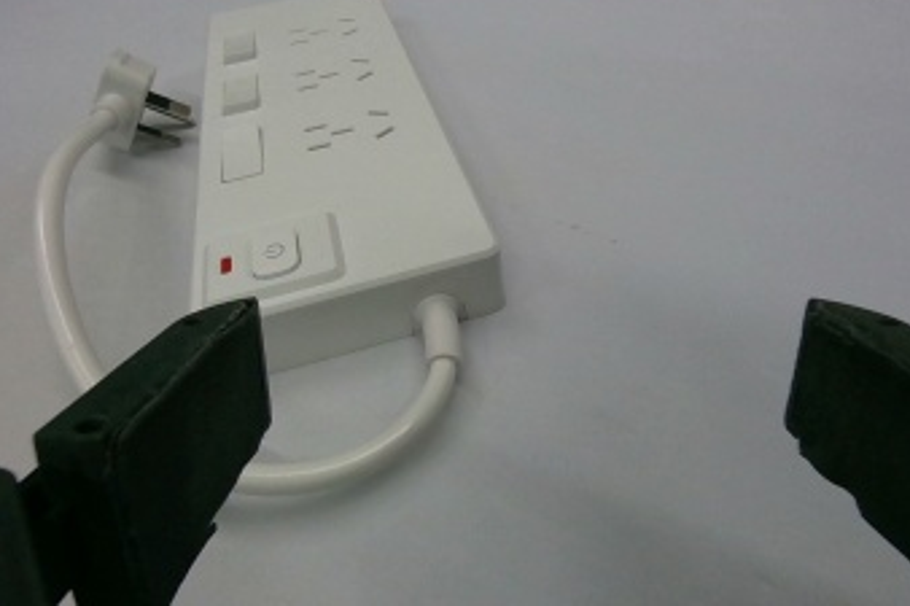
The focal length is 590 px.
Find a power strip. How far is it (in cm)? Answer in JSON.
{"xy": [345, 232], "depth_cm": 17.0}
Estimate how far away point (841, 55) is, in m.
0.265
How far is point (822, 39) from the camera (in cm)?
27.6
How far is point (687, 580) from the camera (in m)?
0.123
